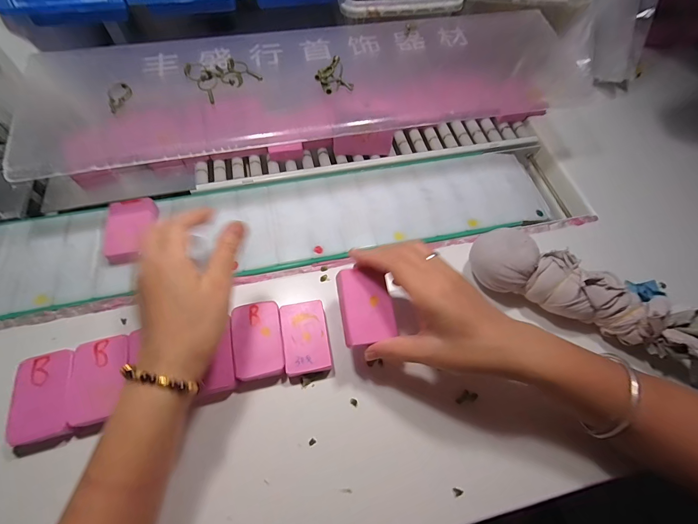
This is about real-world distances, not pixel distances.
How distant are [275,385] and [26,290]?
0.277 m

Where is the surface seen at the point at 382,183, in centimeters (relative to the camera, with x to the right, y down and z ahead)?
(4.3, -10.1, 41.4)

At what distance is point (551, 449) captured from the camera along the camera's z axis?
29.4cm

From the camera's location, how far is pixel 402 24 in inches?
15.75

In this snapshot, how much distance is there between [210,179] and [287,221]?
0.423 ft

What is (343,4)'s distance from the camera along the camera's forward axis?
1.301 ft

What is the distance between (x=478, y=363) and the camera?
23.7 centimetres

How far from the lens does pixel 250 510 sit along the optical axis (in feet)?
0.858

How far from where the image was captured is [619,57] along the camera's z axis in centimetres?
48.5

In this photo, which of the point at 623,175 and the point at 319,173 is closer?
the point at 319,173

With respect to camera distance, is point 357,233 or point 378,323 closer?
point 378,323

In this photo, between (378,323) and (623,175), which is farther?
(623,175)

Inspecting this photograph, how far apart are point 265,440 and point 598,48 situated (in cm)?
69.4

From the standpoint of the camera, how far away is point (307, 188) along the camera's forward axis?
0.404 m

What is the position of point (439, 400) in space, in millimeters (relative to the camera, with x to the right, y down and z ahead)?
(87, 133, 308)

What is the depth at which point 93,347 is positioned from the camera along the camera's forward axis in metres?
0.294

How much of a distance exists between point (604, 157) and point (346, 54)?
0.491 m

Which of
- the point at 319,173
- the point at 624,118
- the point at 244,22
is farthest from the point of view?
the point at 244,22

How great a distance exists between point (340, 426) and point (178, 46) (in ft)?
1.470

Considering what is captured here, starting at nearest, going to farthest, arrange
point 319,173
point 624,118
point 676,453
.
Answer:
1. point 676,453
2. point 319,173
3. point 624,118

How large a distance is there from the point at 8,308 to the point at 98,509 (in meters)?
0.260

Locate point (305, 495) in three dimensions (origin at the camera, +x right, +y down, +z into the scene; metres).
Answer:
(-0.037, 0.197, 0.270)

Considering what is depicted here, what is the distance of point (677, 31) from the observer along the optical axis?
26.80 inches
